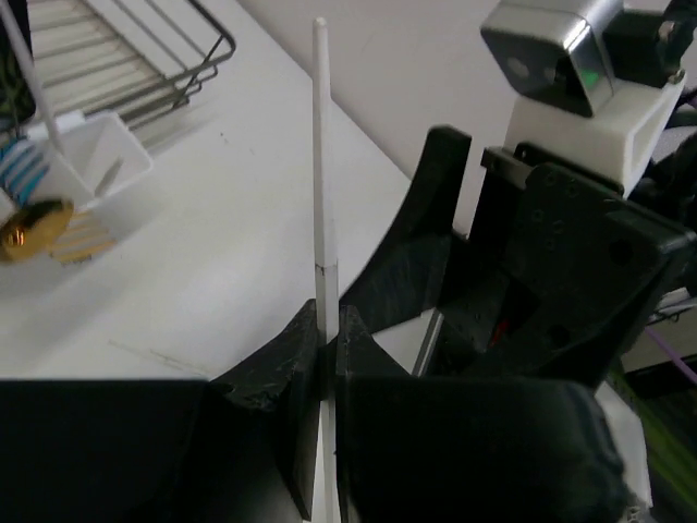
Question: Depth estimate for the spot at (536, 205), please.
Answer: Estimated at 16.7 centimeters.

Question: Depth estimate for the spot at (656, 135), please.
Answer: Estimated at 15.5 centimeters.

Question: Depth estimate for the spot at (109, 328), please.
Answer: Estimated at 38.5 centimeters.

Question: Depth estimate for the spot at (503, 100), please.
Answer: Estimated at 69.6 centimeters.

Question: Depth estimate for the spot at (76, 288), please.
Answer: Estimated at 38.4 centimeters.

